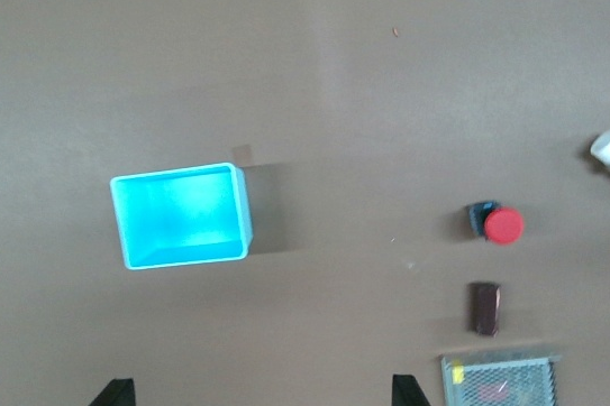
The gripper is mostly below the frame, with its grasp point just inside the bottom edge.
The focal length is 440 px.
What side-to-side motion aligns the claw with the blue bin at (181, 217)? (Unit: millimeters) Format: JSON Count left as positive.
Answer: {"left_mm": 135}
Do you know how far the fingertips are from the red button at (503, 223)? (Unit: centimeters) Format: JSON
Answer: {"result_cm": 37.1}
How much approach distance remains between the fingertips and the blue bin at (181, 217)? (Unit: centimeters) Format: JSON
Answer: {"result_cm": 40.4}
